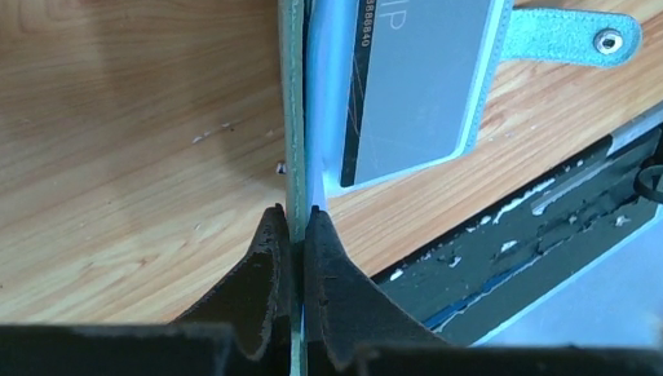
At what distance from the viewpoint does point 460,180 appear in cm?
26.6

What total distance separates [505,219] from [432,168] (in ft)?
0.29

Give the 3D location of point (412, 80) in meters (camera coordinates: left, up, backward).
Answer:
(-0.027, 0.036, -0.188)

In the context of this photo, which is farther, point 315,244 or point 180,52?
point 180,52

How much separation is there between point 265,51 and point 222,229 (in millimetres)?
69

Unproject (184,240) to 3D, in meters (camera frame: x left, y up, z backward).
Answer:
(0.051, -0.018, -0.194)

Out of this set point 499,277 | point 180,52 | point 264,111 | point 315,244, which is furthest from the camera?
point 499,277

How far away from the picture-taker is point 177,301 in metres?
0.21

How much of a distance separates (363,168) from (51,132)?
0.344 feet

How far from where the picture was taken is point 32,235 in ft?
0.53

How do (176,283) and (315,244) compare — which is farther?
(176,283)

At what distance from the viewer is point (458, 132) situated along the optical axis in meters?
0.22

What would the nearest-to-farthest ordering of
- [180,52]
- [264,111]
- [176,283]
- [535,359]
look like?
[535,359], [180,52], [264,111], [176,283]

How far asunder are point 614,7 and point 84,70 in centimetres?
22.7

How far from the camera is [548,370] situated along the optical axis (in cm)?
3.5

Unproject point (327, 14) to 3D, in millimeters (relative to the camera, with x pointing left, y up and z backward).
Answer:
(1, 50, -157)

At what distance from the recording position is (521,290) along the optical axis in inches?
14.62

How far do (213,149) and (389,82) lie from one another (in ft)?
0.20

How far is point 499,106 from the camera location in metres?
0.25

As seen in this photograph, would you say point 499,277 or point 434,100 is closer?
point 434,100

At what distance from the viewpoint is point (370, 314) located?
3.24 inches

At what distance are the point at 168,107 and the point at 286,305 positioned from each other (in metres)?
0.09

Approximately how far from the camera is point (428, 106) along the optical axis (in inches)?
7.86
